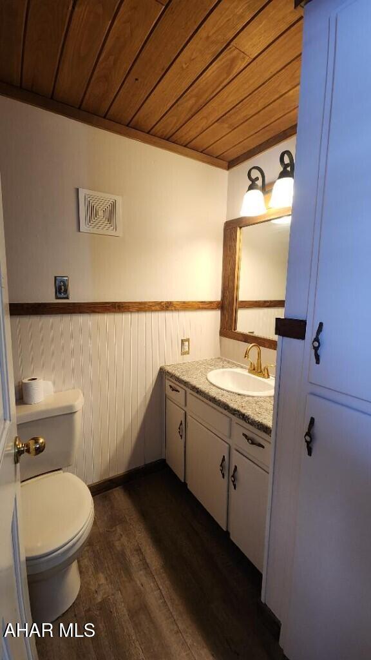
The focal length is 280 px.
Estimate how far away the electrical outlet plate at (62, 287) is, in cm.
156.6
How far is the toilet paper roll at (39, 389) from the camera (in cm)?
146.4
